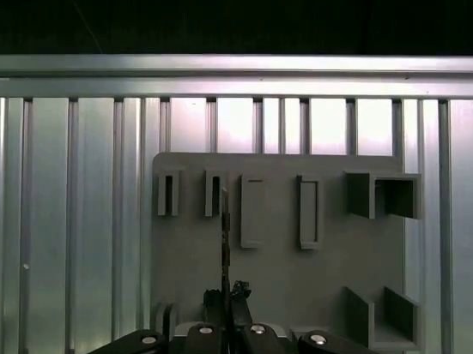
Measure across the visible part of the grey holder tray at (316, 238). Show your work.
Actual span ≈ 20.6 cm
Edge pixels: (152, 249), (402, 254)
Span in pixels = √((402 − 152)² + (254 − 249)²) = 250 px
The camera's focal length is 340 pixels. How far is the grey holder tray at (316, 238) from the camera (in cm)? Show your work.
Distance from the camera = focal length × actual span ÷ span in pixels = 340 × 20.6 ÷ 250 = 28.0 cm
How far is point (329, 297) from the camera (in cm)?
27.7
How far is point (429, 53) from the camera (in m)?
1.085
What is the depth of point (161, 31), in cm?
108.7
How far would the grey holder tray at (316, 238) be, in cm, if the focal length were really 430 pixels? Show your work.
Distance from the camera = focal length × actual span ÷ span in pixels = 430 × 20.6 ÷ 250 = 35.4 cm
